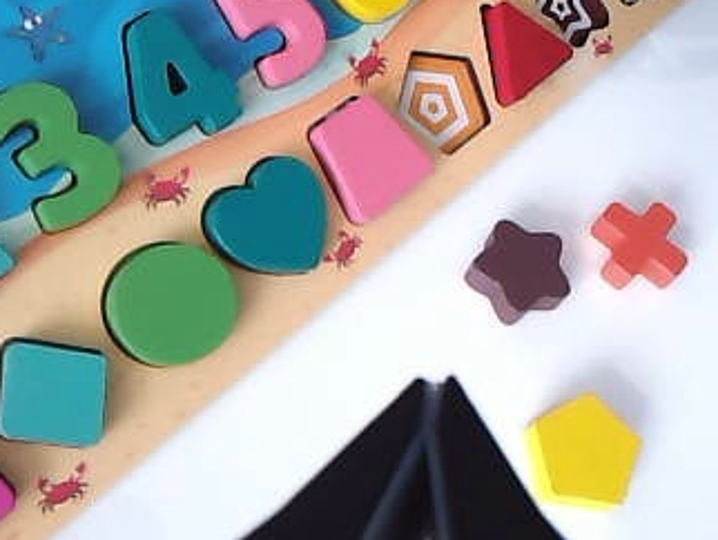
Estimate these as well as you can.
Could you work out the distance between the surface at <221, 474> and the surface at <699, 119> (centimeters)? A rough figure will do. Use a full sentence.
The segment joining the surface at <221, 474> and the surface at <699, 119> has a length of 25 cm.
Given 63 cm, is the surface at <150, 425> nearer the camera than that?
Yes
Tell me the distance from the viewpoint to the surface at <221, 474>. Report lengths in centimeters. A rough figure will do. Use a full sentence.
Seen from the camera, the surface at <221, 474> lies at a depth of 32 cm.
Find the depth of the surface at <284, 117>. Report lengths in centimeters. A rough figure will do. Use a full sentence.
The depth of the surface at <284, 117> is 35 cm.
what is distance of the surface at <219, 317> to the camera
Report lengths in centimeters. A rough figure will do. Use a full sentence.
The z-distance from the camera to the surface at <219, 317> is 33 cm.
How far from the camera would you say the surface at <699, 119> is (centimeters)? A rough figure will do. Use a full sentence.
In camera coordinates, the surface at <699, 119> has a depth of 43 cm.
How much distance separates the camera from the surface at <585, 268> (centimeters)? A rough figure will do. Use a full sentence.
The surface at <585, 268> appears at a camera distance of 38 cm.
